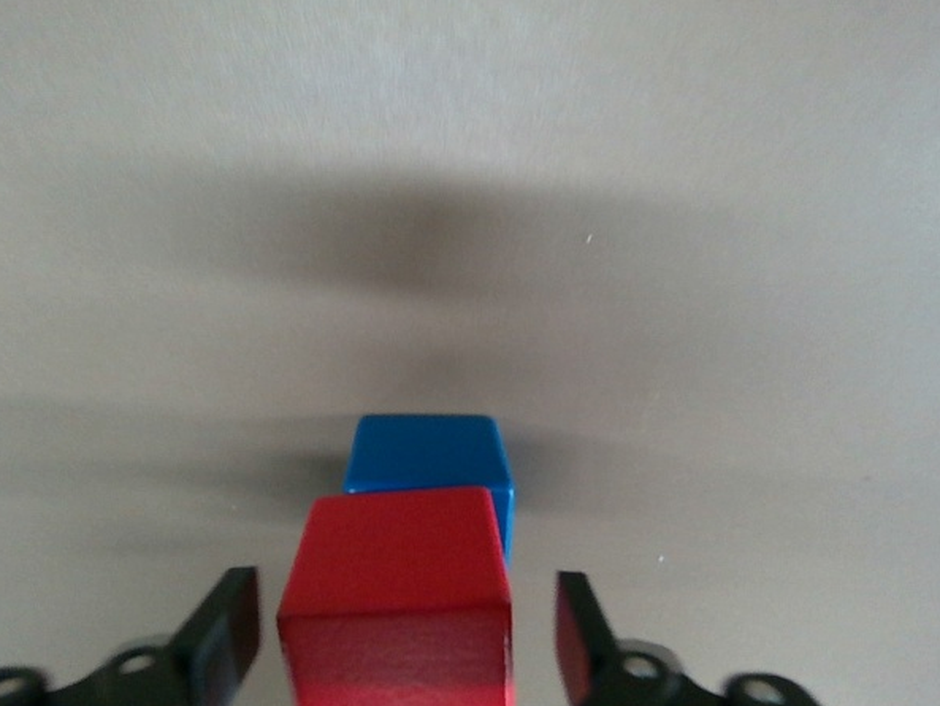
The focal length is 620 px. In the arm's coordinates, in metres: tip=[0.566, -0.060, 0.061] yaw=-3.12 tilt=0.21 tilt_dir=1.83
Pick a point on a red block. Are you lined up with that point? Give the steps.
Red block: at (393, 621)
Going straight down, the gripper lands at: (412, 594)
Offset right in the picture ≈ -0.003 m
Offset up in the picture ≈ 0.021 m (measured parallel to the ground, though from here the point appears below the landing spot)
Picture right, in the arm's axes = (cos(yaw), sin(yaw)) = (cos(-3.12), sin(-3.12)) = (-1.000, -0.022)
Picture up, in the arm's axes = (-sin(yaw), cos(yaw)) = (0.022, -1.000)
Move = offset right * picture right + offset up * picture up = -0.003 * (-1.000, -0.022) + 0.021 * (0.022, -1.000) = (0.003, -0.021) m
Goal = tip + move = (0.566, -0.060) + (0.003, -0.021) = (0.569, -0.081) m
Length of the move = sqrt(0.003^2 + (-0.021)^2) = 0.021 m
Lined up (within 0.02 m)? 0.021 >= 0.02, so no
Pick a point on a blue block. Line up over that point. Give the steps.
Blue block: at (401, 451)
Going straight down, the gripper lands at: (412, 594)
Offset right in the picture ≈ -0.002 m
Offset up in the picture ≈ 0.023 m
Picture right, in the arm's axes = (cos(yaw), sin(yaw)) = (cos(-3.12), sin(-3.12)) = (-1.000, -0.022)
Picture up, in the arm's axes = (-sin(yaw), cos(yaw)) = (0.022, -1.000)
Move = offset right * picture right + offset up * picture up = -0.002 * (-1.000, -0.022) + 0.023 * (0.022, -1.000) = (0.003, -0.023) m
Goal = tip + move = (0.566, -0.060) + (0.003, -0.023) = (0.569, -0.083) m
Length of the move = sqrt(0.003^2 + (-0.023)^2) = 0.023 m
Lined up before the move (within 0.02 m)? 0.023 >= 0.02, so no
